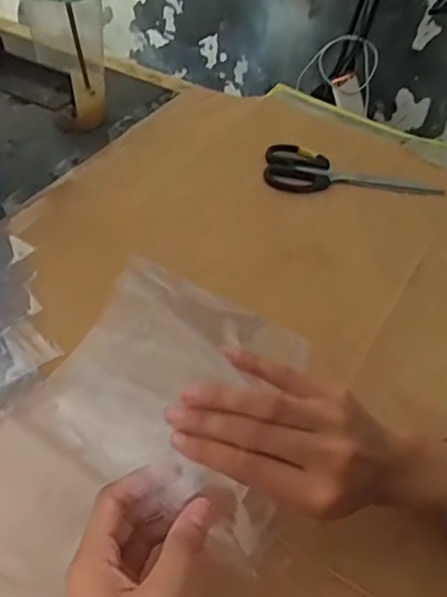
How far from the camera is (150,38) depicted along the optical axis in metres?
1.307

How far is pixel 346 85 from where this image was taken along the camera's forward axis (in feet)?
3.356

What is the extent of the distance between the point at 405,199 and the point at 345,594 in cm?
40.9

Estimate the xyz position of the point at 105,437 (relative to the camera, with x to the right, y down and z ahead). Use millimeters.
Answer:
(-79, 93, 379)

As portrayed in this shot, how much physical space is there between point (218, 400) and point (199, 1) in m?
1.122

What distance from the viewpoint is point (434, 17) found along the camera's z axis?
0.943 metres

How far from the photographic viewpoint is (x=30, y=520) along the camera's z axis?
0.351 meters

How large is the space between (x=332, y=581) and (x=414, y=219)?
1.240 feet

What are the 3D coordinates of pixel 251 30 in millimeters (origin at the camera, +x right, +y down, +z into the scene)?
(56, -541, 1143)

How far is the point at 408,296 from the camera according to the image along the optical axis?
0.535 meters

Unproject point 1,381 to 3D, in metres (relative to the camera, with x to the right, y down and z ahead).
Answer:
(-0.163, 0.060, 0.416)

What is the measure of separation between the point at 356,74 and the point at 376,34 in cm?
7.2

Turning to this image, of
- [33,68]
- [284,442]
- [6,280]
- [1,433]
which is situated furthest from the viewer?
[33,68]

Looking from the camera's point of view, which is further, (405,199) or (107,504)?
(405,199)

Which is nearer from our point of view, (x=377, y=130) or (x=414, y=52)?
(x=377, y=130)

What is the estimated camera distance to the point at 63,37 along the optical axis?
617mm

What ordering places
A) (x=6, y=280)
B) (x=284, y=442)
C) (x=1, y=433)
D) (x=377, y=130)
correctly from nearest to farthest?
(x=284, y=442), (x=1, y=433), (x=6, y=280), (x=377, y=130)

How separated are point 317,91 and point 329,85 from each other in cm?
4.3

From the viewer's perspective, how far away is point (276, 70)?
3.812ft

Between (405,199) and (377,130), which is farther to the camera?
(377,130)

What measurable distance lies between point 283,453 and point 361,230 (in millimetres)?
344

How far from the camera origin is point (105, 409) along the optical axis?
15.36 inches

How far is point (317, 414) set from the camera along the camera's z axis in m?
0.283
